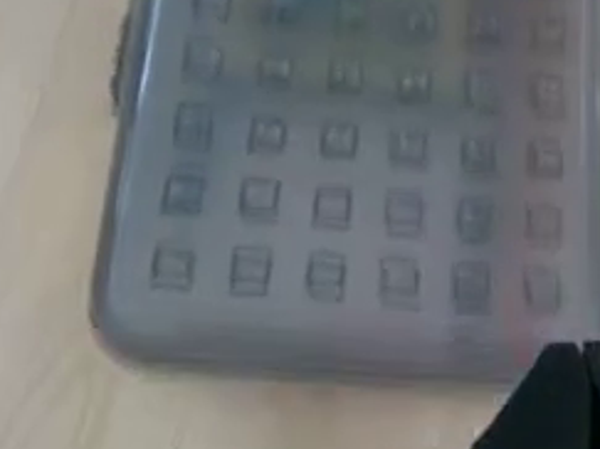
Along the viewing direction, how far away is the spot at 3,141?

271 millimetres

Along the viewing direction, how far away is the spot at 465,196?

190 millimetres

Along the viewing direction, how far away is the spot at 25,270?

258 millimetres

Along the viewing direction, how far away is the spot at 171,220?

193 millimetres

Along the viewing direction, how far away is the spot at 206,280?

188 millimetres

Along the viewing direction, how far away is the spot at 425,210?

190 millimetres

